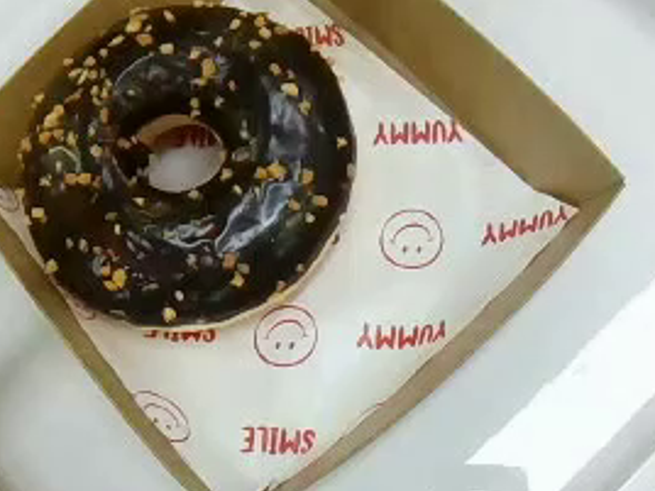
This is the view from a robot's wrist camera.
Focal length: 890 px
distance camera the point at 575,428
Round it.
I'd say 9 in.
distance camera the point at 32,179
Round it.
I'd say 9 in.
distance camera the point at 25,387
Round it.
I'd say 10 in.
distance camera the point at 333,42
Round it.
I'd say 10 in.
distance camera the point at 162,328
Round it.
I'd say 10 in.
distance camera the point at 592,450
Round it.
I'd say 9 in.
